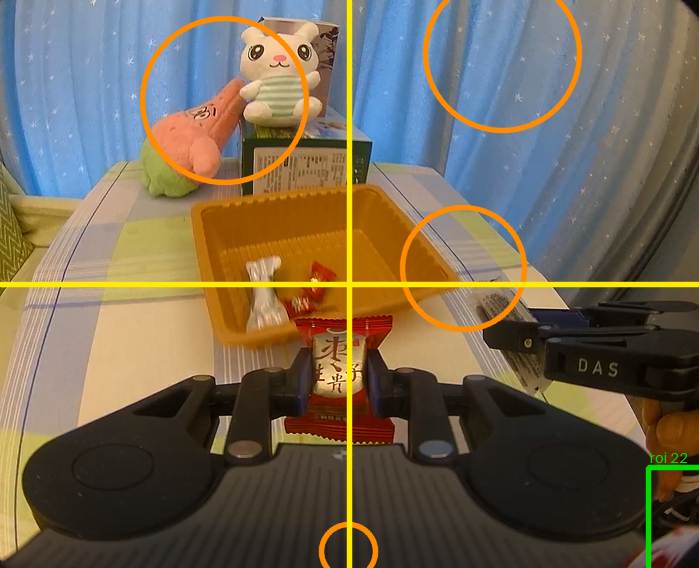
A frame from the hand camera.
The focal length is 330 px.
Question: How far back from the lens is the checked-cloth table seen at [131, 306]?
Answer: 32.9cm

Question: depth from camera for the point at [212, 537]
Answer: 3.5cm

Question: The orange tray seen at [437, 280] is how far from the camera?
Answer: 38.2cm

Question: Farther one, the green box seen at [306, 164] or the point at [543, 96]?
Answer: the point at [543, 96]

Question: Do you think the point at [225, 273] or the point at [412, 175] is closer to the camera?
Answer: the point at [225, 273]

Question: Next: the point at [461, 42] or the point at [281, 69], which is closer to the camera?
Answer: the point at [281, 69]

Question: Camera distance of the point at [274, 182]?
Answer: 48.3cm

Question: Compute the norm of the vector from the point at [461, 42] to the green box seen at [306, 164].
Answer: 48.7cm

